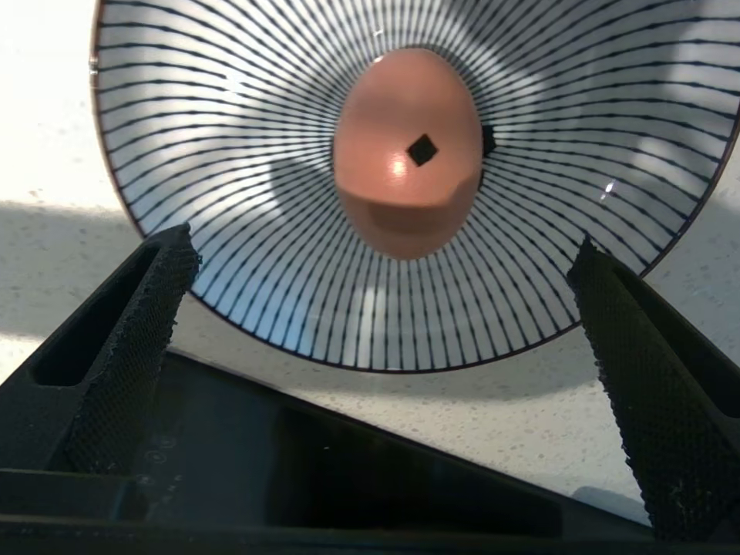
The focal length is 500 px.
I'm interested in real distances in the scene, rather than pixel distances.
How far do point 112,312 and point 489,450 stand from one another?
0.238 meters

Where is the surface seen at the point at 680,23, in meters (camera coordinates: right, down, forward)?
(0.080, -0.065, 0.132)

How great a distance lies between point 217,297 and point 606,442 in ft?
0.735

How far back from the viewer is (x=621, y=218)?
0.167 metres

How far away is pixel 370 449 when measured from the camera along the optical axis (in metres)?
0.273

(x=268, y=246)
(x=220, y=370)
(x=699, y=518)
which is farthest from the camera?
(x=220, y=370)

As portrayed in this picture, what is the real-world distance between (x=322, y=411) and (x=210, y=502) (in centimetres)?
11.3

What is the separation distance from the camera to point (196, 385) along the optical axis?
244 millimetres

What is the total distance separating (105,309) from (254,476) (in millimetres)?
222

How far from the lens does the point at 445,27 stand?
5.73 inches

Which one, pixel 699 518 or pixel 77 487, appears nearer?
pixel 77 487

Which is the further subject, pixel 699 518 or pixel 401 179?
pixel 401 179

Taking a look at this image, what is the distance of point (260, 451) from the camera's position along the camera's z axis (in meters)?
0.273

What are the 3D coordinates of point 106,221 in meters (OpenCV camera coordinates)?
(-0.108, -0.023, 0.195)

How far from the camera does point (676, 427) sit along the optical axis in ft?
0.295

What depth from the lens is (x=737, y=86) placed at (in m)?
0.133

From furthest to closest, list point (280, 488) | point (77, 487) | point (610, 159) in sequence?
point (280, 488) → point (610, 159) → point (77, 487)

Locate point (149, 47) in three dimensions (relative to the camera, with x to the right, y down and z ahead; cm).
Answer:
(-6.5, -6.8, 14.0)

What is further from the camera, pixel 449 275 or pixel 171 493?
pixel 171 493

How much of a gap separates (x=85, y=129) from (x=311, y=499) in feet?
0.774

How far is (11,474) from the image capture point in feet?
0.199

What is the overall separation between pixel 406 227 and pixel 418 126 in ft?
0.092

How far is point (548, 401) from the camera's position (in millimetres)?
256
